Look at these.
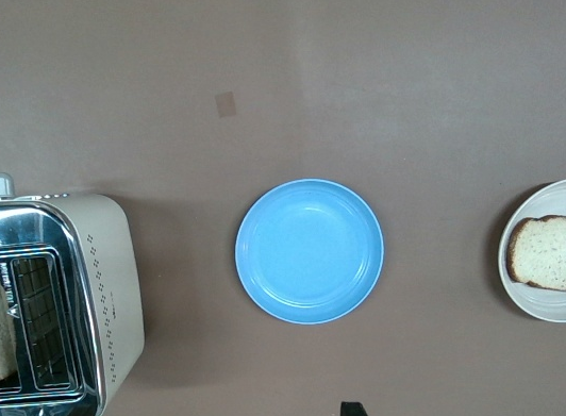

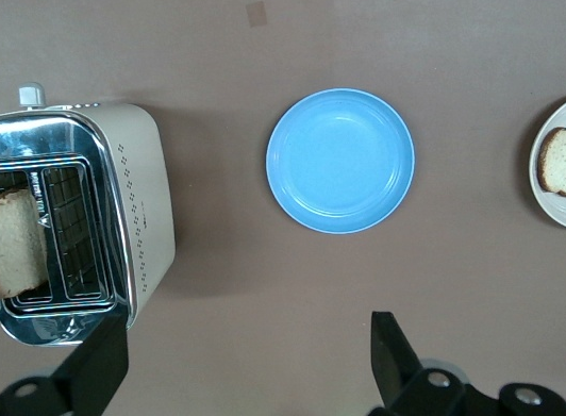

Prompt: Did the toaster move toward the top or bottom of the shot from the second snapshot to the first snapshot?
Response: Bottom

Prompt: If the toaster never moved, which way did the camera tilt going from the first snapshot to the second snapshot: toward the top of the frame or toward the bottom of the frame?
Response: Toward the bottom of the frame

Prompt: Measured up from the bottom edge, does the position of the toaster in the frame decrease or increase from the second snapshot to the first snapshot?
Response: Decrease

